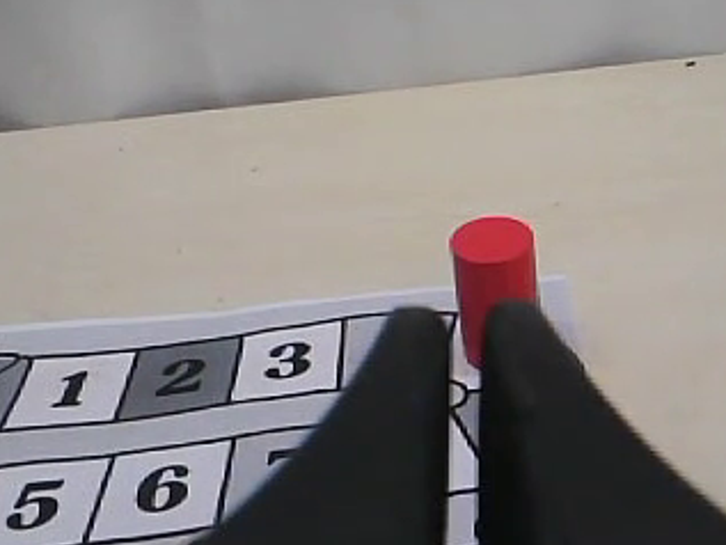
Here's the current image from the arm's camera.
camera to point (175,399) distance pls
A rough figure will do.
Around 48 cm
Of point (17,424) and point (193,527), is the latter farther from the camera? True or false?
False
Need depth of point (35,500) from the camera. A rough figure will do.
Around 45 cm
